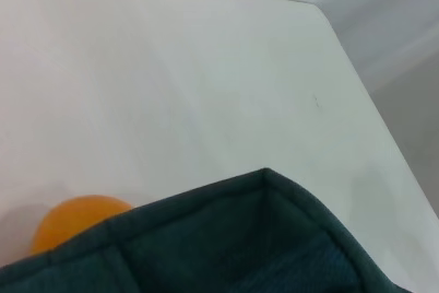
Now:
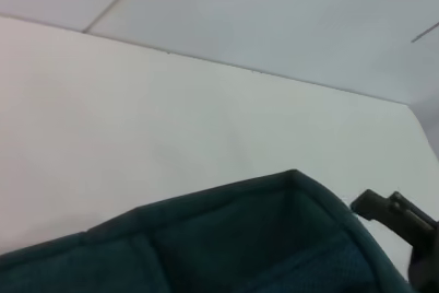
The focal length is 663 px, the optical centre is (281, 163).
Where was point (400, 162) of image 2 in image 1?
[305, 71]
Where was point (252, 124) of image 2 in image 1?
[119, 35]
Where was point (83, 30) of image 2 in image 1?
out of view
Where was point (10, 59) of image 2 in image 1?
out of view
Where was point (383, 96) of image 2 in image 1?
out of view
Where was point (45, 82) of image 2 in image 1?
out of view
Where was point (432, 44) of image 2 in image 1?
out of view
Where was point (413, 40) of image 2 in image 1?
out of view
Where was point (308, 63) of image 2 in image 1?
out of view
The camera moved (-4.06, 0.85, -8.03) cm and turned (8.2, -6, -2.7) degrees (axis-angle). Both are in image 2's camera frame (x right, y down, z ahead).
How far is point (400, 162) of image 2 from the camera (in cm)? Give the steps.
Same point in image 1: (305, 71)
Lens distortion: small
Corrected for the turn = (305, 71) rotated by (-8.2, 6, 2.7) degrees = (377, 169)
Disparity in x = 377 - 400 = -23 px
Pixels from centre = 377 - 281 = 96 px
Depth = (focal length × move right - pixels from centre × move ahead) / disparity = (663 × (-4.06) - 96 × (-8.03)) / (-23) = (-2691.78 - (-770.88)) / (-23) = -1920.9 / (-23) = 83.5 cm
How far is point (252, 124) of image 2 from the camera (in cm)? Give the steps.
Same point in image 1: (119, 35)
Lens distortion: small
Corrected for the turn = (119, 35) rotated by (-8.2, 6, 2.7) degrees = (197, 127)
Disparity in x = 197 - 252 = -55 px
Pixels from centre = 197 - 281 = -84 px
Depth = (focal length × move right - pixels from centre × move ahead) / disparity = (663 × (-4.06) - (-84) × (-8.03)) / (-55) = (-2691.78 - 674.52) / (-55) = -3366.3 / (-55) = 61.2 cm
